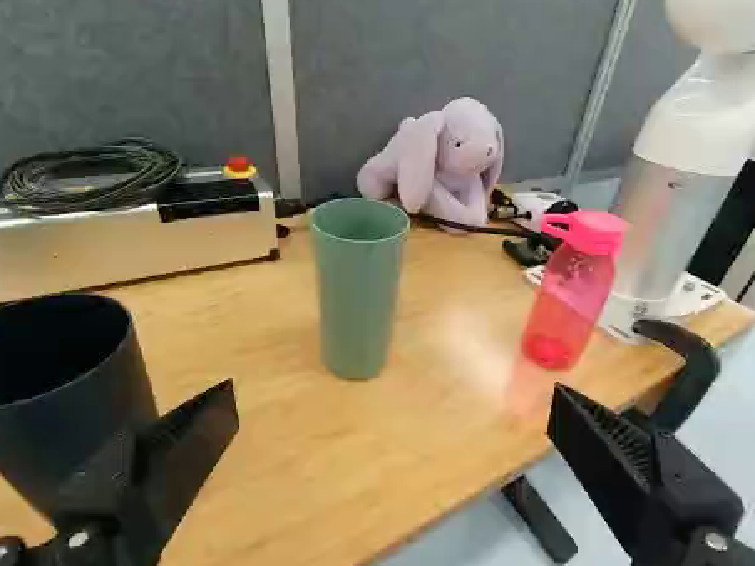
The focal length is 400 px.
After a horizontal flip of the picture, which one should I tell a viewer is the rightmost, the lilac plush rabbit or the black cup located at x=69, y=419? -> the black cup
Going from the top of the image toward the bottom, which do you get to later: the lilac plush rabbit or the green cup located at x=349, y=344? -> the green cup
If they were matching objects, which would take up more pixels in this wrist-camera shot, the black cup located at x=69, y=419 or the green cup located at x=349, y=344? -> the black cup
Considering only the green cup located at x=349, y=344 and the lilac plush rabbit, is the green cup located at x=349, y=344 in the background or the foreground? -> the foreground
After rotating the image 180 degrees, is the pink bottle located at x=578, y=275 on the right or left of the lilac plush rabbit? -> left
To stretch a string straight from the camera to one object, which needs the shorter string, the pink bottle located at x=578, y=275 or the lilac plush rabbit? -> the pink bottle
